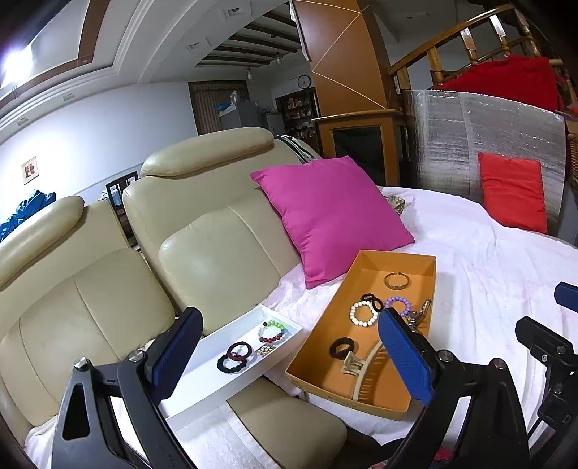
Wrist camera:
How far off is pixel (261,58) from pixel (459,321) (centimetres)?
518.3
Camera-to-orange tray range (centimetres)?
44.1
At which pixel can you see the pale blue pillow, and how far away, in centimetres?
pale blue pillow not found
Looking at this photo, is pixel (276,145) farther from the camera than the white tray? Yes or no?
yes
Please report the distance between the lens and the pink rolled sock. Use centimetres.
not in view
